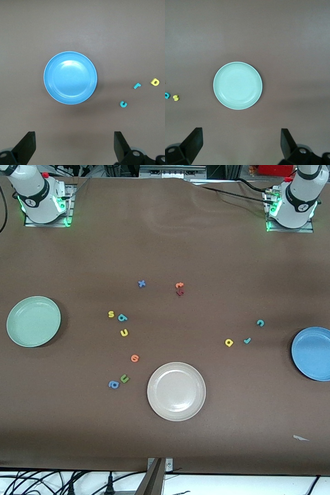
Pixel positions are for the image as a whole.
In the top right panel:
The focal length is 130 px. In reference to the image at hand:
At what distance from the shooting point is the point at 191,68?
1.842 ft

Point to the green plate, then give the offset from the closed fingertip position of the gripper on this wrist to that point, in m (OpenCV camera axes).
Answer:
[238,86], offset (-0.034, -0.045, 0.395)

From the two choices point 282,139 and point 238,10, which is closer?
point 282,139

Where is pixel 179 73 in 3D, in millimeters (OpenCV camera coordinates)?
(-289, -38, 568)

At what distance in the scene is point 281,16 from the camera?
504 millimetres

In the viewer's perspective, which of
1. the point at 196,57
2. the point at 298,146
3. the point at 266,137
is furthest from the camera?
the point at 266,137

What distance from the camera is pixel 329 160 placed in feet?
0.298

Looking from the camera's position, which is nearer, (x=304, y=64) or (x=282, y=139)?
(x=282, y=139)

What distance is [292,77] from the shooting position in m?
0.547

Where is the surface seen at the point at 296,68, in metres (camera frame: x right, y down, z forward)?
(0.201, -0.056, 0.539)

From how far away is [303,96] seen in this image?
1.835 feet

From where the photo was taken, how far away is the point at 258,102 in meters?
0.574

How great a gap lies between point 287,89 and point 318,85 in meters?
0.132

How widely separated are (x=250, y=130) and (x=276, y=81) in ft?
0.819

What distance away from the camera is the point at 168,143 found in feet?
2.088

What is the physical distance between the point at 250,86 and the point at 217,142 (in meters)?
0.314

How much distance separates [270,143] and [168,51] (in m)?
0.597

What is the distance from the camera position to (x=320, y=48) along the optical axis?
0.519m
